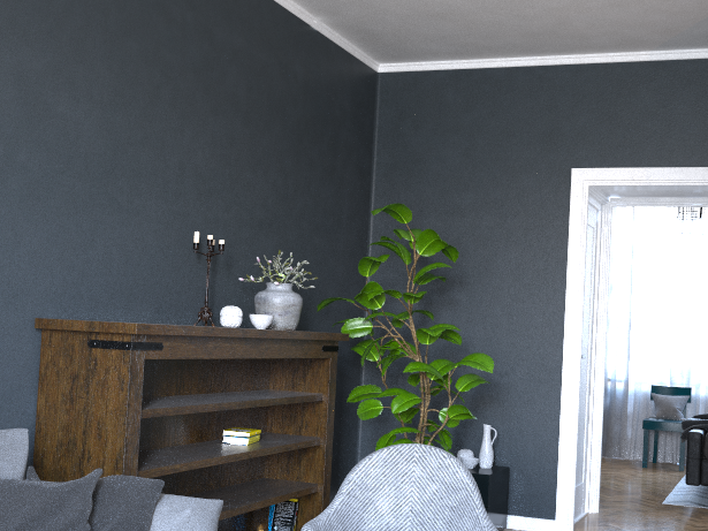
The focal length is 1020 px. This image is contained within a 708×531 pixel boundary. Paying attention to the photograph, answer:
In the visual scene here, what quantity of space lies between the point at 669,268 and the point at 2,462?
844cm

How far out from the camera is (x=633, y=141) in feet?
20.5

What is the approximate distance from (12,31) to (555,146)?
3.67 m

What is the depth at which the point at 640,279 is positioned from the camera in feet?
34.6

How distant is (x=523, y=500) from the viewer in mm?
6341

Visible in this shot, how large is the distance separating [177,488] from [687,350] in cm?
700

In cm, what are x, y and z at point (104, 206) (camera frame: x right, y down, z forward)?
(-103, -24, 428)

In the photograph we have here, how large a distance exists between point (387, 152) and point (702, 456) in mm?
3432

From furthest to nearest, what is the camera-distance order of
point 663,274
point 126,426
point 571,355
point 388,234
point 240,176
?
point 663,274, point 388,234, point 571,355, point 240,176, point 126,426

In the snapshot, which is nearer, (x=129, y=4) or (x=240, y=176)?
(x=129, y=4)

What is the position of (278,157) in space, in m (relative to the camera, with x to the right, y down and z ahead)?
(-0.42, -0.59, 5.67)

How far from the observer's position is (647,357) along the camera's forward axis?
10503 millimetres

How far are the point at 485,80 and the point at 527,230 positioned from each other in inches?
41.0

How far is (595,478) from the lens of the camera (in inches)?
278

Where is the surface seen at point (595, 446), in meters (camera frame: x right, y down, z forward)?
(1.70, 1.27, 7.09)

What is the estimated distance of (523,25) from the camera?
19.4ft

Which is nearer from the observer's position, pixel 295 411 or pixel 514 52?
pixel 295 411

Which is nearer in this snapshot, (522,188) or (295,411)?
(295,411)

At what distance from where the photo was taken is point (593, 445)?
7080 millimetres

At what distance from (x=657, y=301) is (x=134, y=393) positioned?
7794mm

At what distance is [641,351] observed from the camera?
10.5m

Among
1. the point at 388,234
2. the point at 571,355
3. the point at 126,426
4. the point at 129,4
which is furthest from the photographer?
the point at 388,234

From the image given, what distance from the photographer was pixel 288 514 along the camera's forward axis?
17.5ft
